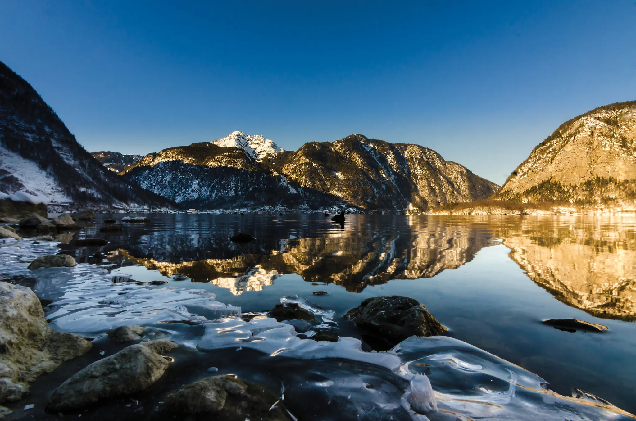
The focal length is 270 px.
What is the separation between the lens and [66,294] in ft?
27.2

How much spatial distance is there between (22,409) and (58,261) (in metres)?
11.6

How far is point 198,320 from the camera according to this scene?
6.65m

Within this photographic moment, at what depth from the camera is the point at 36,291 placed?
27.2 ft

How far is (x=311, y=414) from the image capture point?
333 centimetres

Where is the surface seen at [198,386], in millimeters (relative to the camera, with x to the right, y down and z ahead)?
(-1483, 2175, 3342)

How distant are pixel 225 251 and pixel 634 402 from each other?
17.7m

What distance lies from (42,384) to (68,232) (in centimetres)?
3650

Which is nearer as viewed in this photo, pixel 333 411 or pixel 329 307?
pixel 333 411

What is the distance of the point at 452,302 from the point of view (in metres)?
8.30

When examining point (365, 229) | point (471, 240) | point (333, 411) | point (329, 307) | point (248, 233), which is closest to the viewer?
point (333, 411)

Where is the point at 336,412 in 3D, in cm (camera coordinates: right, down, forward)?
(24, 253, 338)

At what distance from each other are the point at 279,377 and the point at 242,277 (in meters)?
7.25

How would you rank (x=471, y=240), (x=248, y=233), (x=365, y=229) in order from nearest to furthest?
(x=471, y=240)
(x=248, y=233)
(x=365, y=229)

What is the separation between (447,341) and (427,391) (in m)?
2.45

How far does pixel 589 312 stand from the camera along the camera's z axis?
287 inches

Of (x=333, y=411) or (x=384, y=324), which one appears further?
(x=384, y=324)

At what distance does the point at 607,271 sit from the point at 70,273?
21.9 m

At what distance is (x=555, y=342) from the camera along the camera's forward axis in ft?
18.6

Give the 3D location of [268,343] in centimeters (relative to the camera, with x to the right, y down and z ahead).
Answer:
(-98, 266, 540)

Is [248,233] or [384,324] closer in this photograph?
[384,324]

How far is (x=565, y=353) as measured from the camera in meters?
5.22

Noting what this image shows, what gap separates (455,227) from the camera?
149 ft
